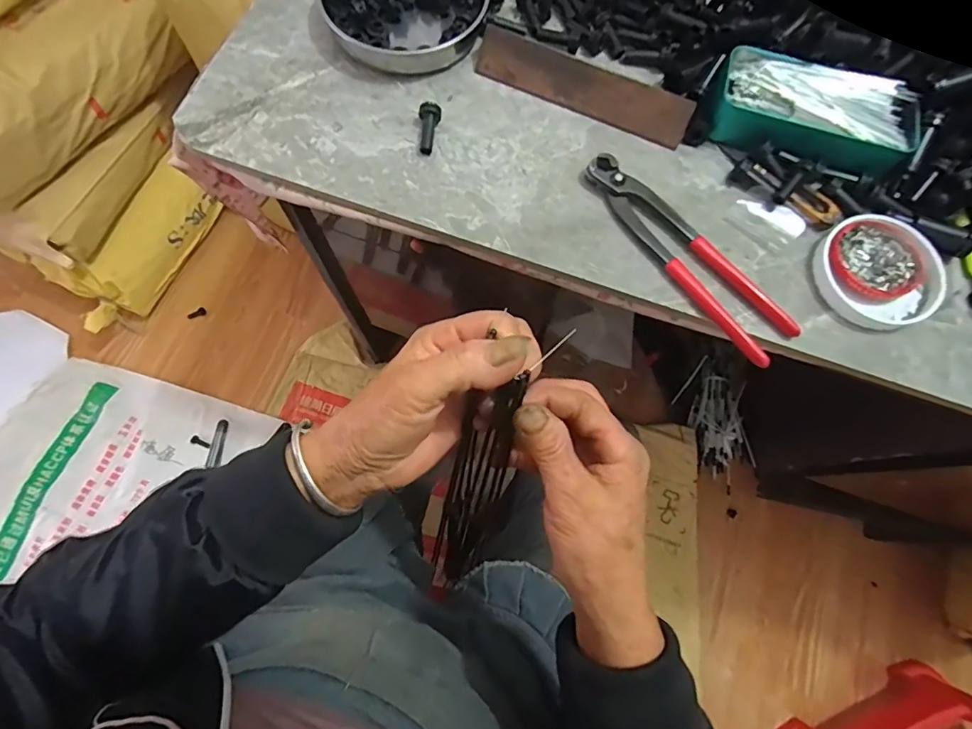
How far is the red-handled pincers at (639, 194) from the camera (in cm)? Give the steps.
Edge pixels: (600, 153), (782, 336)
Actual size ~ 19.4 cm
Size in the image = sqrt((782 - 600)**2 + (336 - 153)**2) = 258 px
Focal length ~ 490 px
Distance from the camera = focal length * actual size / size in the image = 490 * 19.4 / 258 = 36.8 cm
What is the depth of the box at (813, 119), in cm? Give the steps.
Edge pixels: (710, 88), (920, 137)
Actual size ~ 17.2 cm
Size in the image = sqrt((920 - 710)**2 + (137 - 88)**2) = 216 px
Distance from the camera = focal length * actual size / size in the image = 490 * 17.2 / 216 = 39.0 cm
